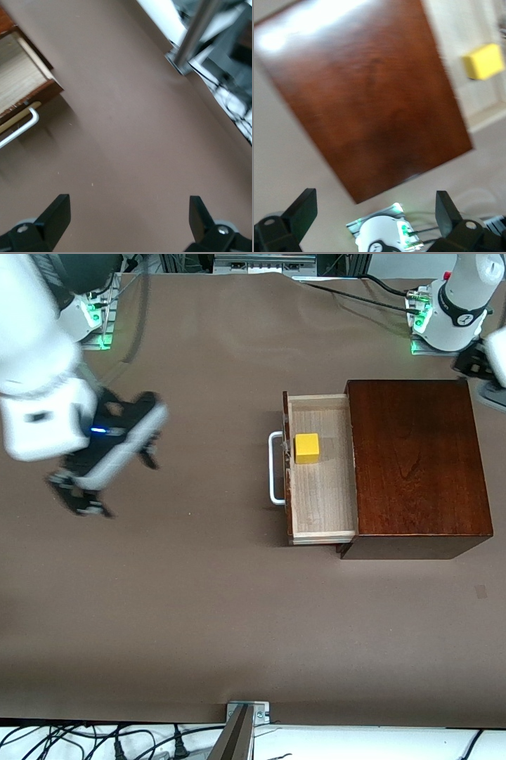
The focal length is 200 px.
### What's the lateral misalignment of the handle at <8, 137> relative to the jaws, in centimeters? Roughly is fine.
left: 30

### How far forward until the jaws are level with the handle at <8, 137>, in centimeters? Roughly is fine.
30

